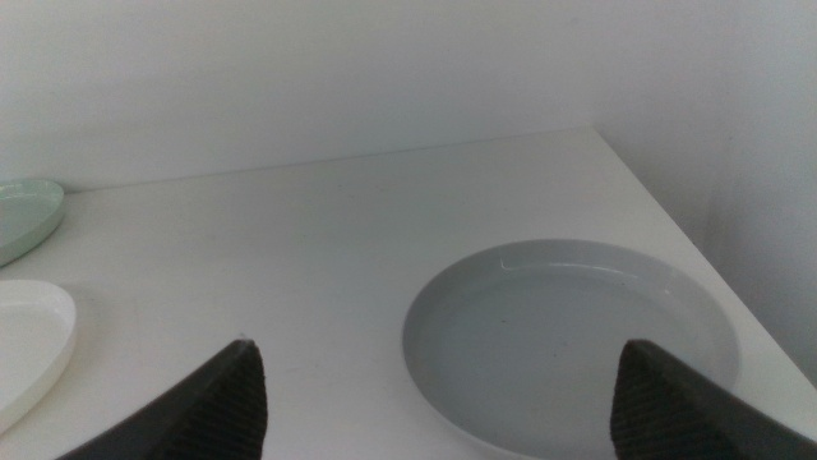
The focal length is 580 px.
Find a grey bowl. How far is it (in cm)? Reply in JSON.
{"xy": [576, 334], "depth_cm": 36.1}
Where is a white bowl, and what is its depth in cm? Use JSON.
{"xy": [26, 339], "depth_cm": 41.1}
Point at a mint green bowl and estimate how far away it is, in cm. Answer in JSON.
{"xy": [26, 210], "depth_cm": 60.9}
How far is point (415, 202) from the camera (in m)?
0.534
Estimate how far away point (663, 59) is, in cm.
59.5
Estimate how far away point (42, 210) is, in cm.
60.4
